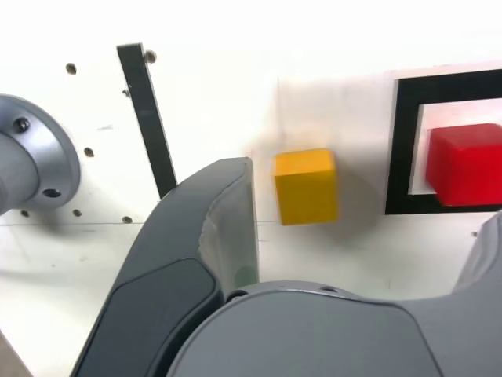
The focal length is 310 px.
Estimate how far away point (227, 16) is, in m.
0.20
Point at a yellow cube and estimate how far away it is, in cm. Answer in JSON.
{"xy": [307, 187], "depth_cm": 20.4}
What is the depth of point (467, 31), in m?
0.18
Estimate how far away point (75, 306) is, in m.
0.36
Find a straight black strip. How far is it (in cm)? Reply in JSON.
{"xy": [147, 118], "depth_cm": 23.9}
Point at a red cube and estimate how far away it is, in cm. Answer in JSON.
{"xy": [467, 163], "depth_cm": 18.0}
